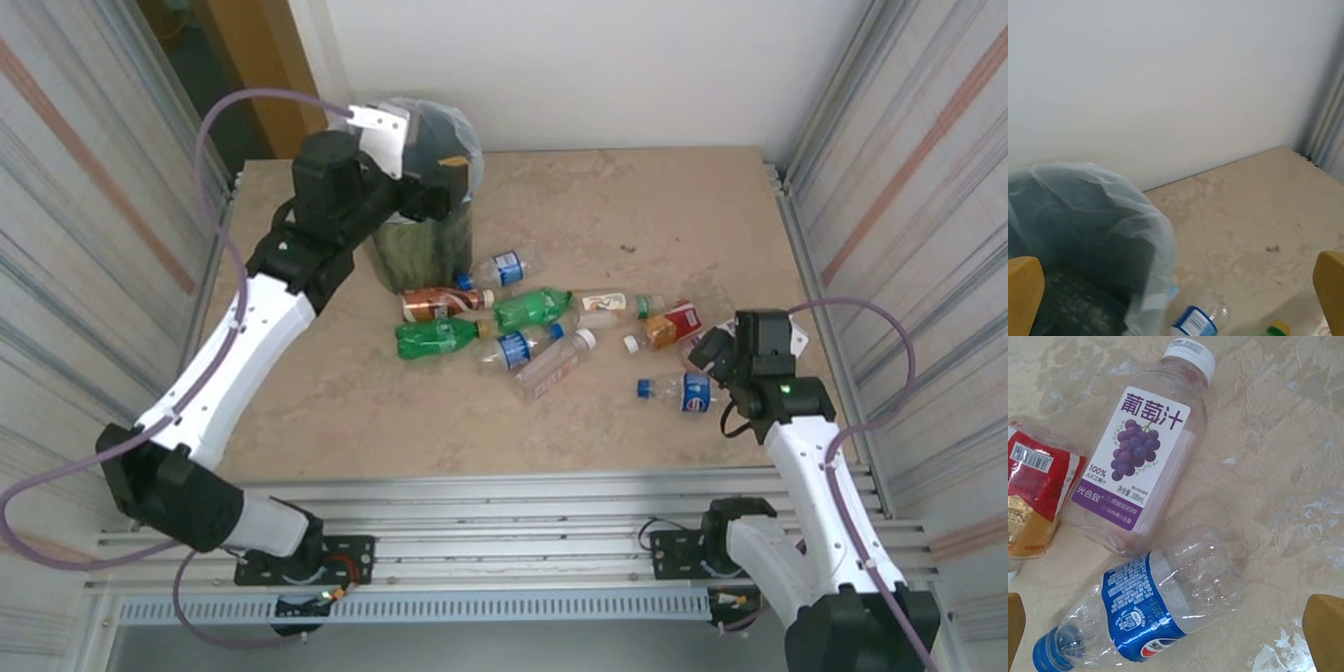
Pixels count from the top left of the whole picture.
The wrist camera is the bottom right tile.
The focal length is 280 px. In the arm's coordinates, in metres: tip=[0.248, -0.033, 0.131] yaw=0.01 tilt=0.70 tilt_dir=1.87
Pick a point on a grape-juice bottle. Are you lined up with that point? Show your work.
Grape-juice bottle: pixel (1145, 450)
Where the gripper would land if it went straight down: (1193, 588)
Error right in the image ≈ -0.032 m
Error up in the image ≈ 0.090 m
Image right, in the arm's axes = (cos(yaw), sin(yaw)) = (cos(0.01), sin(0.01)) = (1.000, 0.010)
Image up, in the arm's axes = (-sin(yaw), cos(yaw)) = (-0.010, 1.000)
Move = error right · image right + error up · image up = -0.032 · (1.000, 0.010) + 0.090 · (-0.010, 1.000) = (-0.033, 0.090) m
New position = tip + move = (0.248, -0.033) + (-0.033, 0.090) = (0.215, 0.057) m
Distance to move = √((-0.033)² + 0.090²) = 0.096 m
Lined up (within 0.02 m)? 0.096 ≥ 0.02, so no
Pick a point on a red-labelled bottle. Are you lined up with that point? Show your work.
Red-labelled bottle: pixel (1020, 504)
Where the gripper would land if it went straight down: (1193, 588)
Error right in the image ≈ -0.117 m
Error up in the image ≈ 0.054 m
Image right, in the arm's axes = (cos(yaw), sin(yaw)) = (cos(0.01), sin(0.01)) = (1.000, 0.010)
Image up, in the arm's axes = (-sin(yaw), cos(yaw)) = (-0.010, 1.000)
Move = error right · image right + error up · image up = -0.117 · (1.000, 0.010) + 0.054 · (-0.010, 1.000) = (-0.118, 0.053) m
New position = tip + move = (0.248, -0.033) + (-0.118, 0.053) = (0.130, 0.020) m
Distance to move = √((-0.118)² + 0.053²) = 0.129 m
Lined up (within 0.02 m)? 0.129 ≥ 0.02, so no
